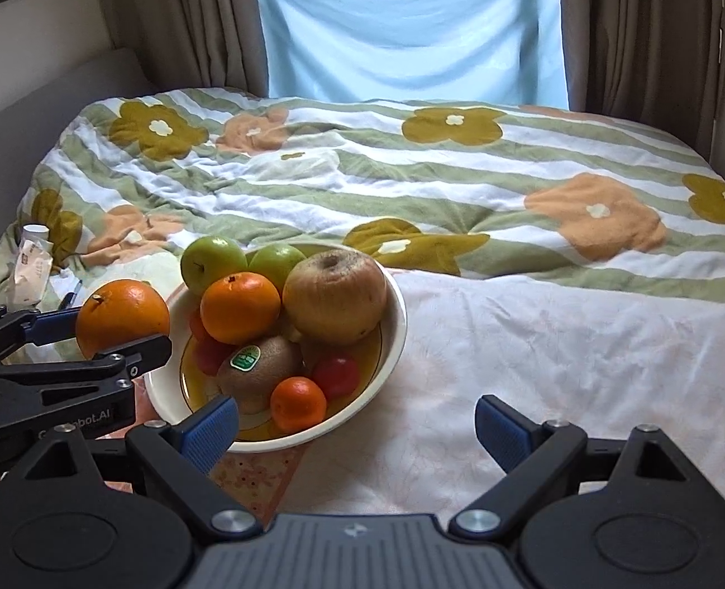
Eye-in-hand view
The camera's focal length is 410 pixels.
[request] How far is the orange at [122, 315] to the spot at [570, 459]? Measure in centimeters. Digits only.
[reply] 21.4
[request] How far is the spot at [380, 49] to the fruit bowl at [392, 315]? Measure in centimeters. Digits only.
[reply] 137.6
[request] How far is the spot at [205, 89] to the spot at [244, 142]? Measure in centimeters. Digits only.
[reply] 45.2
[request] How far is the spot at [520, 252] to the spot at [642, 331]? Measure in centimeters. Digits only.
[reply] 35.4
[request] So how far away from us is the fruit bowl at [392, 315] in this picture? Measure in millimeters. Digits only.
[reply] 287
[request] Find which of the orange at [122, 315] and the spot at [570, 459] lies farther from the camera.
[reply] orange at [122, 315]
